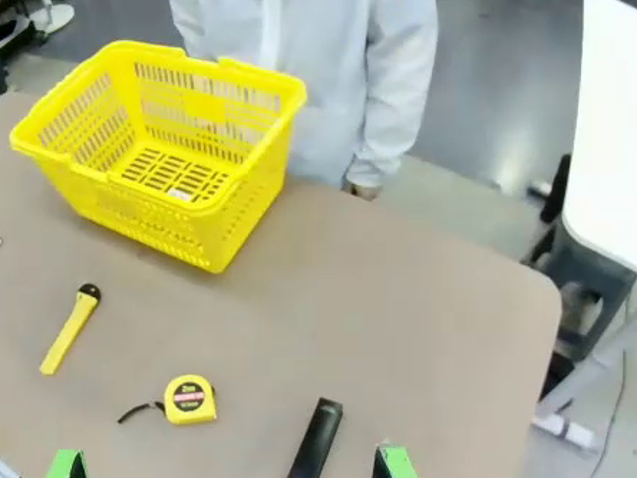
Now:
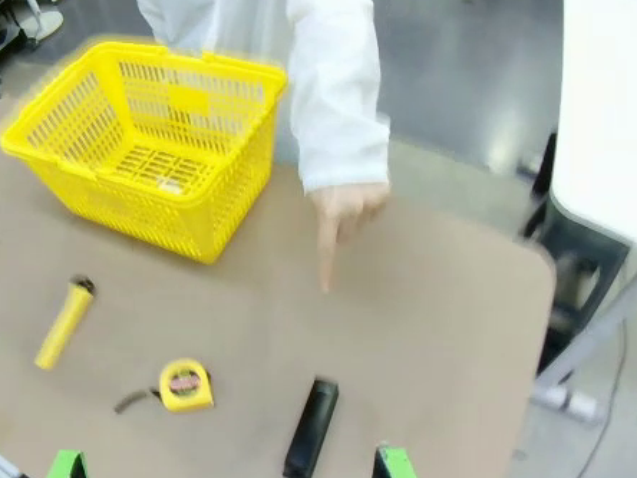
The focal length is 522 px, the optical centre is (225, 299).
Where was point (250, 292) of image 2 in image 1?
[258, 306]
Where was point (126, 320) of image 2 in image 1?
[131, 329]
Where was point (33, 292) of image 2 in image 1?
[37, 294]
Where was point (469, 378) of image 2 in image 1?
[475, 403]
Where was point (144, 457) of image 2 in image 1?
[144, 469]
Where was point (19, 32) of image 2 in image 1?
[28, 24]
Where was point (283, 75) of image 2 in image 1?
[301, 85]
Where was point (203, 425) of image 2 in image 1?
[205, 440]
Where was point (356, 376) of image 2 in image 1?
[360, 396]
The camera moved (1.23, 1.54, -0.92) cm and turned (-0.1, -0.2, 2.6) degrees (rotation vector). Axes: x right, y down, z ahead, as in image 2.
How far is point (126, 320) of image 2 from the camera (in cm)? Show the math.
Same point in image 1: (131, 329)
Lens distortion: small
Without the rotation = (131, 329) rotated by (0.1, 0.2, -2.6) degrees = (134, 332)
Parallax in y = 332 − 320 = 12 px
Pixels from centre = 332 − 299 = 33 px
Depth = (focal length × move down − pixels from centre × move ahead) / parallax = (522 × 1.54 − 33 × (-0.92)) / 12 = (803.88 − (-30.36)) / 12 = 834.24 / 12 = 69.5 cm
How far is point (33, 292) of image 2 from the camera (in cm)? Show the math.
Same point in image 1: (37, 294)
Lens distortion: too large to triangulate
Estimated depth ≈ 75.7 cm
